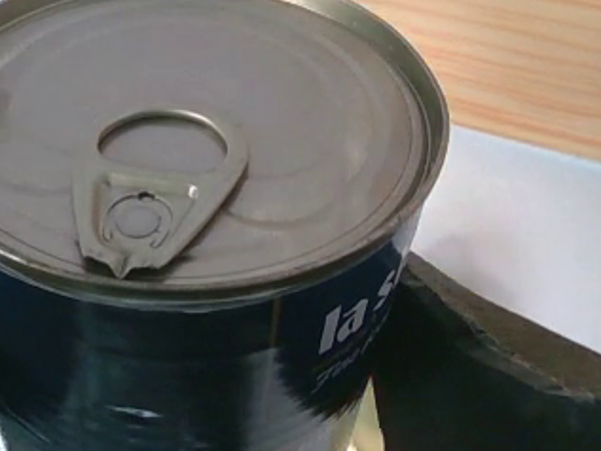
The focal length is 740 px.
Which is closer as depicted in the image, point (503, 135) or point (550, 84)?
point (550, 84)

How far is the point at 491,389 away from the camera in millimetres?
92

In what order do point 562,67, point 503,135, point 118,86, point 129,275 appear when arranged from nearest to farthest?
point 129,275, point 118,86, point 562,67, point 503,135

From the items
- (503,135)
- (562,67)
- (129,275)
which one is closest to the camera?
(129,275)

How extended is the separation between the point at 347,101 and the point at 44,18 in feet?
0.17

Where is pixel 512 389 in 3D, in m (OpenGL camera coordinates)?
(0.023, -0.018, -0.087)

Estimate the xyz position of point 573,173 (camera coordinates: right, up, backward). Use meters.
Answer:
(0.148, 0.030, -0.430)

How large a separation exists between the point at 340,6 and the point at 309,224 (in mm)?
45

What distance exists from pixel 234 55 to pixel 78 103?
0.02 meters

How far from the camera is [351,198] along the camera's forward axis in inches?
3.57

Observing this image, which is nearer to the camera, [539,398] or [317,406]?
[539,398]

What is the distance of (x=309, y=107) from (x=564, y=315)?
1.130ft

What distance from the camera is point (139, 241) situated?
0.08 meters

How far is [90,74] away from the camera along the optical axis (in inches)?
4.07

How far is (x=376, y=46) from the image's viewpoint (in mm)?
112

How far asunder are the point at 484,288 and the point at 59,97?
1.152 feet

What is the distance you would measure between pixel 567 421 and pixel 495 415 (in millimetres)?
16

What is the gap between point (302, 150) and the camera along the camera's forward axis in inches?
3.74

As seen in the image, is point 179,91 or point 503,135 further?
point 503,135

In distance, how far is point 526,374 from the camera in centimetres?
8.7

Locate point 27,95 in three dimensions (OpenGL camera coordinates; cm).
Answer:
(-3.8, 1.8, -9.9)

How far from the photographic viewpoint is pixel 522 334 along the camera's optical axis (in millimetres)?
102

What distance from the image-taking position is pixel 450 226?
17.02 inches
